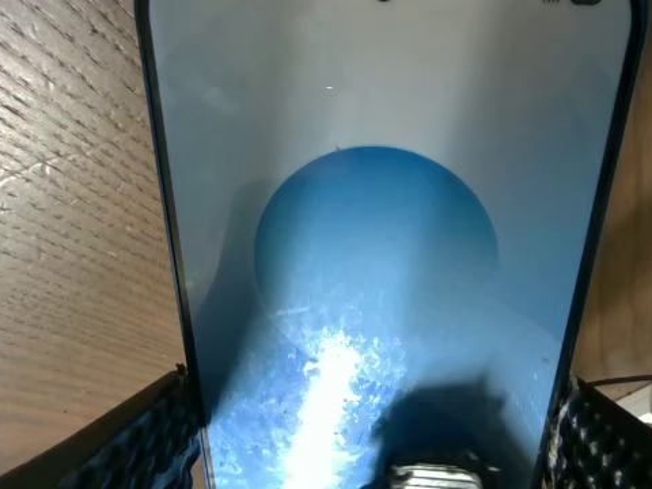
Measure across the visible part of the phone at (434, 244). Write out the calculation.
True size: about 7.6 cm
Opposite edges: (170, 244), (595, 244)
Size in pixels = 595 - 170 = 425 px
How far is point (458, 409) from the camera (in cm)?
8.8
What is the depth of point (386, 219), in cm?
7.6
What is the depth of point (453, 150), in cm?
7.1
